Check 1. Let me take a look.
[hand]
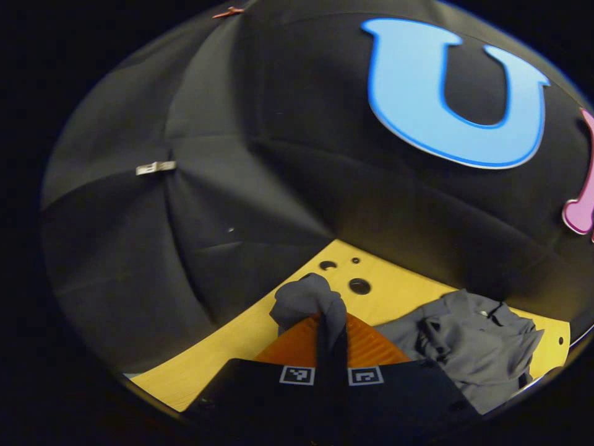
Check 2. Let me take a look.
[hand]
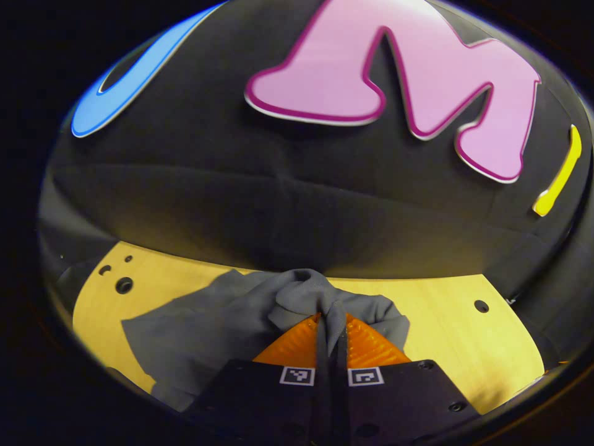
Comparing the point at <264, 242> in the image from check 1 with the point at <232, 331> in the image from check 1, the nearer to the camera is the point at <232, 331> in the image from check 1.
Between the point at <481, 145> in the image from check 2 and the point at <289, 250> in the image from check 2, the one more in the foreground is the point at <481, 145> in the image from check 2.
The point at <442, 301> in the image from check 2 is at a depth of 31.6 cm.
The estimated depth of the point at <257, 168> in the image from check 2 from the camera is 19.5 cm.
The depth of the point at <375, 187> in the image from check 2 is 20.0 cm.
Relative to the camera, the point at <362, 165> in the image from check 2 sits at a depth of 18.1 cm.
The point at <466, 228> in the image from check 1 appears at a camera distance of 26.4 cm.
